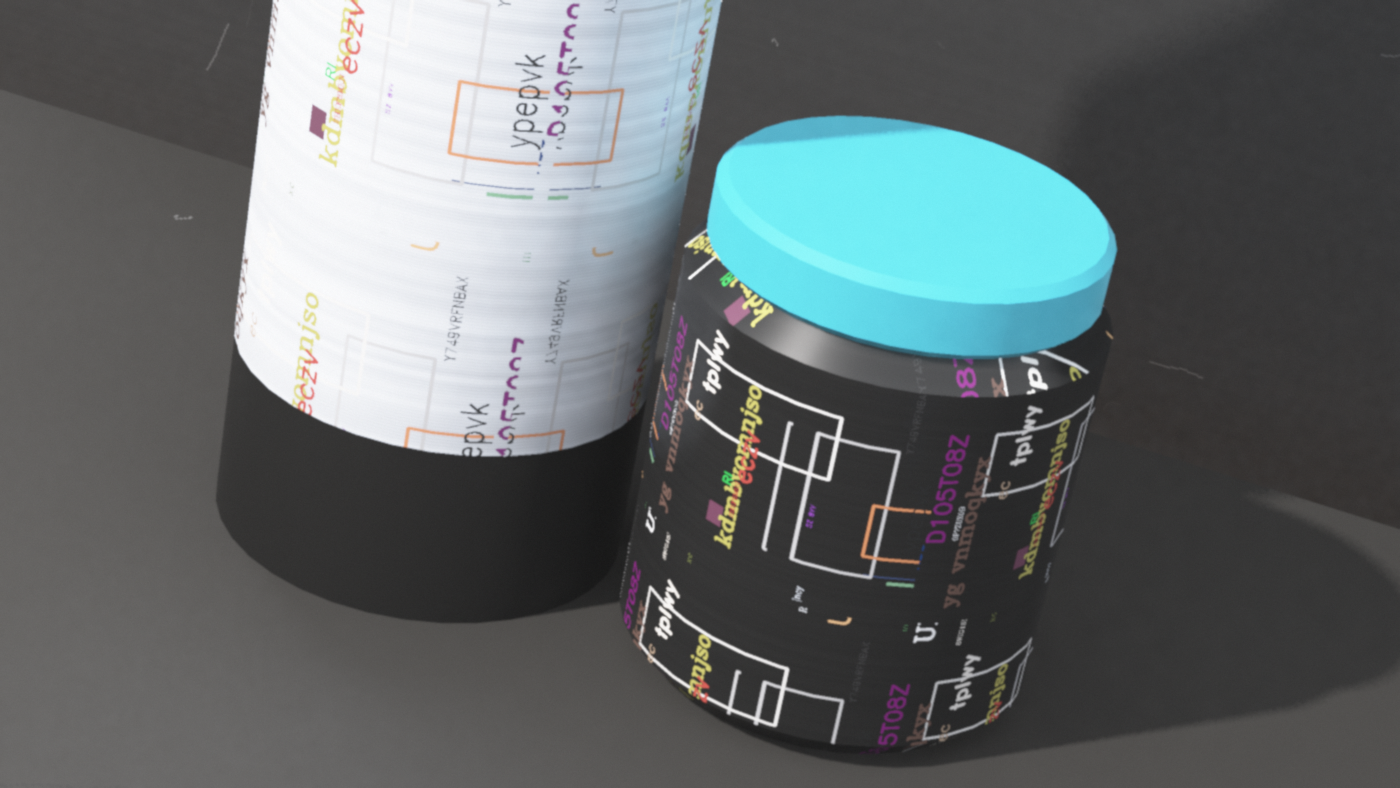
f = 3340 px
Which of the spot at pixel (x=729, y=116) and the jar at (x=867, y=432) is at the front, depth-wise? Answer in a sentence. Comparing the spot at pixel (x=729, y=116) and the jar at (x=867, y=432), the smaller distance from the camera belongs to the jar at (x=867, y=432).
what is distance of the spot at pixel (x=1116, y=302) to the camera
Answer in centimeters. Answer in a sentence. Seen from the camera, the spot at pixel (x=1116, y=302) lies at a depth of 86.0 cm.
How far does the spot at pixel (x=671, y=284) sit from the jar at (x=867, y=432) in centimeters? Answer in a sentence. Going straight from the jar at (x=867, y=432) to the spot at pixel (x=671, y=284) covers 27.9 cm.
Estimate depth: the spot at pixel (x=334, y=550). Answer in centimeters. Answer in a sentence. The camera sees the spot at pixel (x=334, y=550) at a depth of 67.9 cm.
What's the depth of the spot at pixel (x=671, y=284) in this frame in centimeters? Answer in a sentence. The spot at pixel (x=671, y=284) has a depth from the camera of 90.1 cm.
